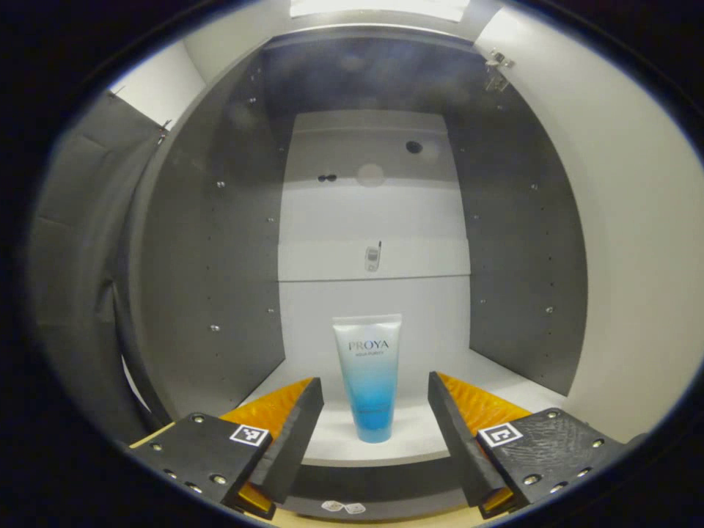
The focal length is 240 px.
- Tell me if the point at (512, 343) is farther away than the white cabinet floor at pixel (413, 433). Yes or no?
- Yes.
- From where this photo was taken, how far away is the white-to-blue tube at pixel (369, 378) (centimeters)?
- The camera is 15.3 cm from the white-to-blue tube at pixel (369, 378).
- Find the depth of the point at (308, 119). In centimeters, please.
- 48.9 cm, roughly.
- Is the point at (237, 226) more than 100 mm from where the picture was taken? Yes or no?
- Yes.
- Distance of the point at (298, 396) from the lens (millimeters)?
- 112 mm.
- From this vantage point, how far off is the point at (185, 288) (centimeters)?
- Approximately 17.2 cm.
